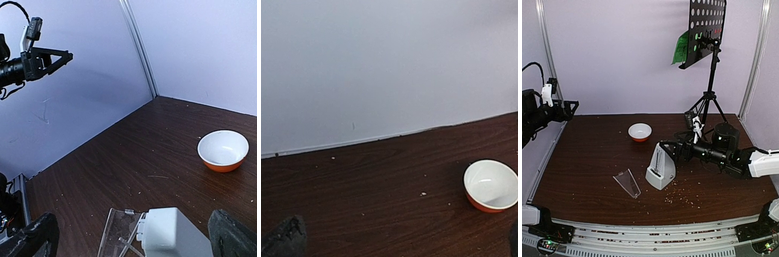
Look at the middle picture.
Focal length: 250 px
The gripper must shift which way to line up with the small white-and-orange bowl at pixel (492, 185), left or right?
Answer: right
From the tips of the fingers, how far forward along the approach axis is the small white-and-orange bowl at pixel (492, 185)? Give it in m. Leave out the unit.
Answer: 0.303
